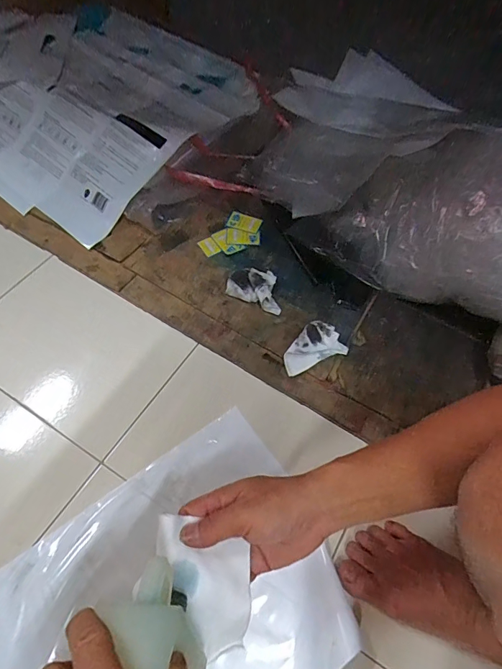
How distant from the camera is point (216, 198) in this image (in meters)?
0.771

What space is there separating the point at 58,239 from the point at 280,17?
0.610 metres

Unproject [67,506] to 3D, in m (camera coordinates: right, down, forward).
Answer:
(-0.222, 0.208, 0.491)

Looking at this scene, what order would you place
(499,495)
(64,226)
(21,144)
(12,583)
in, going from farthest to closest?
(21,144) → (64,226) → (12,583) → (499,495)

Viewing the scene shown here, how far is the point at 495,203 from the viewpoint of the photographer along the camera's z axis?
20.69 inches

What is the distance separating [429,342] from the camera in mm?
624

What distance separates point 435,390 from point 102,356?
0.497 meters

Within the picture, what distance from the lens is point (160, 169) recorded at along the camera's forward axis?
740 mm

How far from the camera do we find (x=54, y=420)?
54.6 centimetres

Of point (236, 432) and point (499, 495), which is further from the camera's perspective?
point (236, 432)

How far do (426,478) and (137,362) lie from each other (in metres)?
0.422

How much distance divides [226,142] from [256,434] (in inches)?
23.74

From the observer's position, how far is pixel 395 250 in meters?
0.632

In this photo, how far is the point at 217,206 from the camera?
76.8 centimetres

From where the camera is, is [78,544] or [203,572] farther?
[78,544]

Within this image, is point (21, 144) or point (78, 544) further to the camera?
point (21, 144)

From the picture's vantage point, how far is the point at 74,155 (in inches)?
29.98

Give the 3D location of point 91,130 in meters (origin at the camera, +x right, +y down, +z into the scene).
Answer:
(-0.303, -0.388, 0.770)

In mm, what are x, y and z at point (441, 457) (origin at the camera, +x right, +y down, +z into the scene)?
(157, 101, 332)

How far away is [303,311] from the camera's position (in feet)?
2.158

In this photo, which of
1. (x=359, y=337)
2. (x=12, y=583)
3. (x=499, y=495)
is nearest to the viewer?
(x=499, y=495)

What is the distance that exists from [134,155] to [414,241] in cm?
51.5

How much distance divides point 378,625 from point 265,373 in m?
0.328
